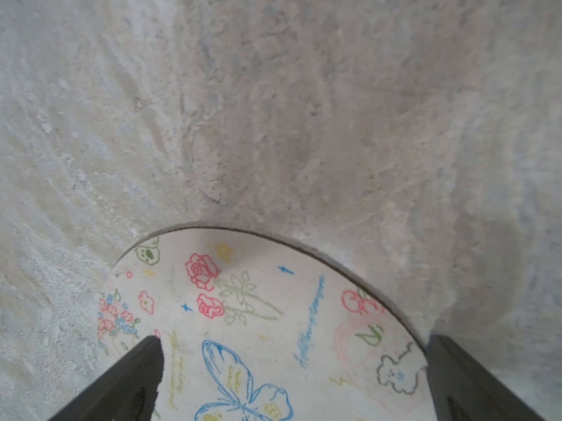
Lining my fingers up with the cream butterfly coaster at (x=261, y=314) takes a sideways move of 0.6 inches to the left.
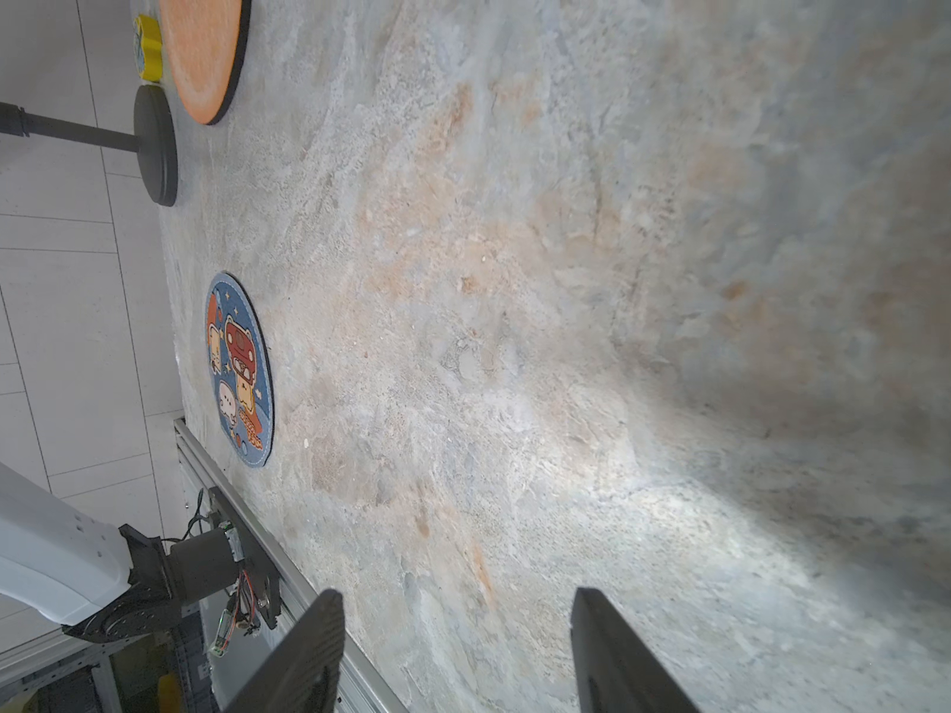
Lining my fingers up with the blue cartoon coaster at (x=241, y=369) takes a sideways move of 8.6 inches to the left.
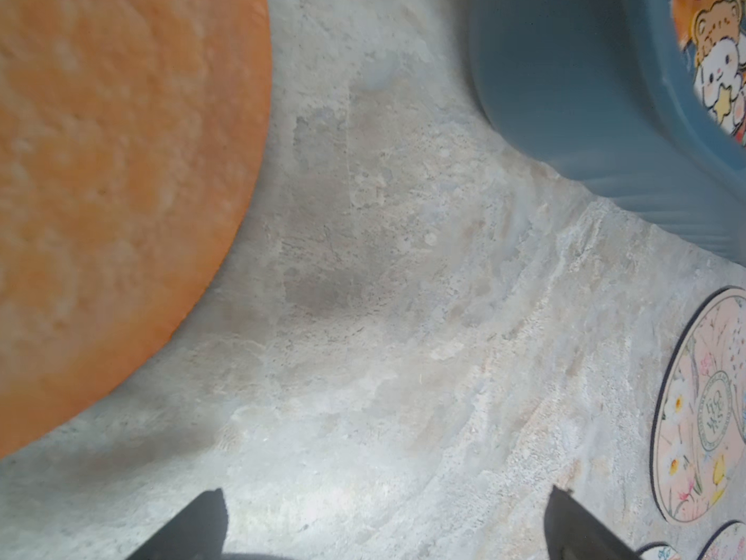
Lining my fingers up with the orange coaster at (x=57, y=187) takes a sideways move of 3.0 inches to the left.
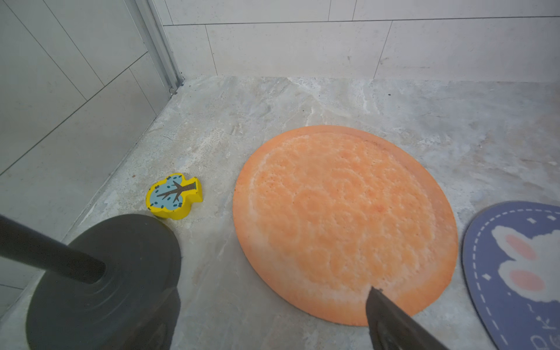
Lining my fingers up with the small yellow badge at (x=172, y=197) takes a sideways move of 4.0 inches to the left.
